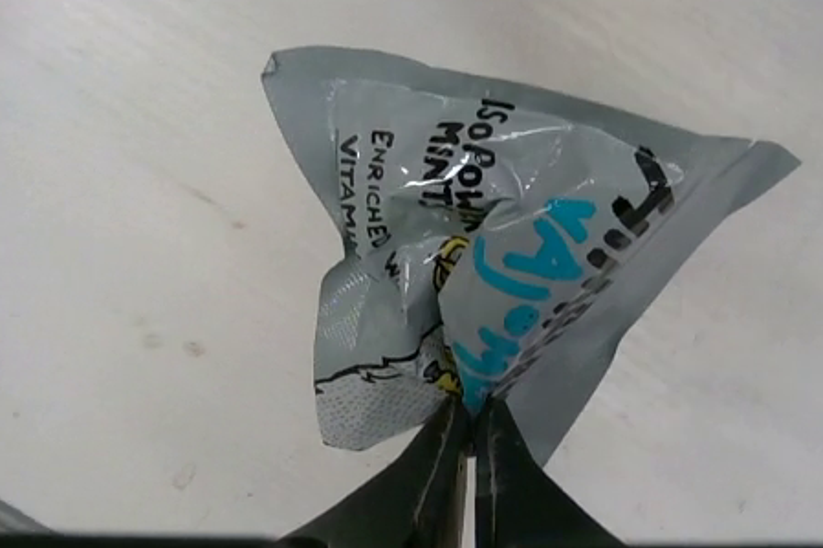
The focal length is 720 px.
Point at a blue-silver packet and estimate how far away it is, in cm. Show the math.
Pixel: (514, 219)
Edge pixels: (467, 405), (537, 88)
Size in the image = √((537 − 467)² + (405 − 88)²) = 325 px
True size ≈ 5.7 cm
Depth = focal length × true size ÷ size in the image = 720 × 5.7 ÷ 325 = 12.6 cm
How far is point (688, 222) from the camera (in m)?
0.120
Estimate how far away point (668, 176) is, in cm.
11.2
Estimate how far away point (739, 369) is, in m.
0.226
